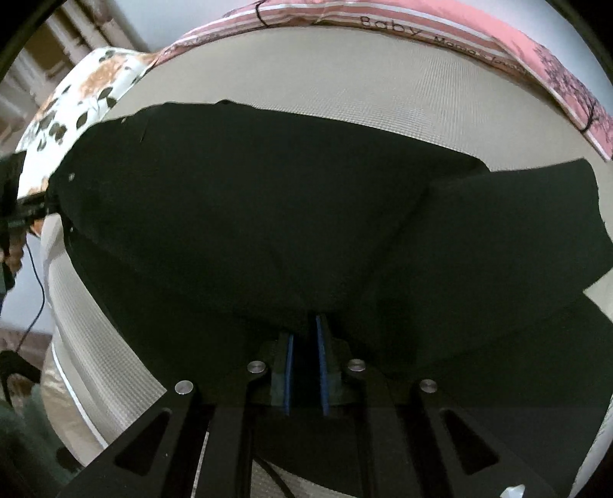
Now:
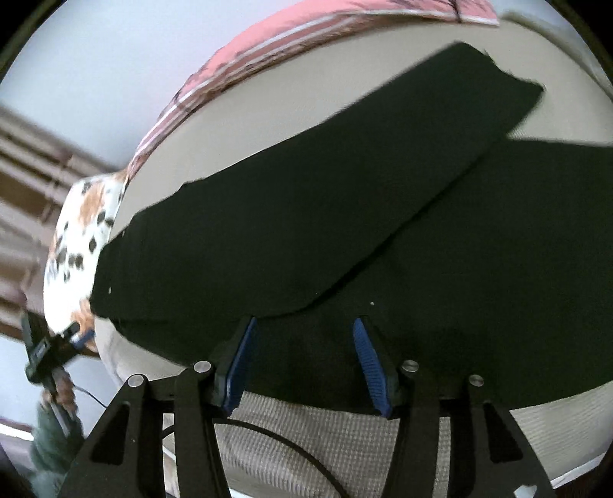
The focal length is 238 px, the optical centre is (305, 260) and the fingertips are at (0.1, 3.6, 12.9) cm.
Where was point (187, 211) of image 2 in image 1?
[216, 133]
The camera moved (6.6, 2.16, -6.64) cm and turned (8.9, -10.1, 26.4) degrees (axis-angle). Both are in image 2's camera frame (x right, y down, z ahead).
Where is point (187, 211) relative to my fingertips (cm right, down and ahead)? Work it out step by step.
Same point in image 1: (216, 133)
Lens distortion: significant, but it mostly cancels in the depth
With the camera's turn undone = (216, 133) rotated by (-8.9, 10.1, -26.4) degrees = (230, 219)
Disparity in x = 230 − 187 = 43 px
Pixels from centre = 230 − 305 = -75 px
Depth = (focal length × move right − pixels from centre × move ahead) / disparity = (238 × 6.6 − (-75) × (-6.64)) / 43 = (1570.8 − 498) / 43 = 1072.8 / 43 = 24.9 cm
Right of the camera ≈ -13.8 cm
Down from the camera ≈ -5.8 cm
From the fingertips = (right, down, depth) − fingertips = (-13.8, -5.8, 24.9) − (0.1, 3.6, 12.9) = (-13.9, -9.4, 12.0) cm
Between the fingers? no
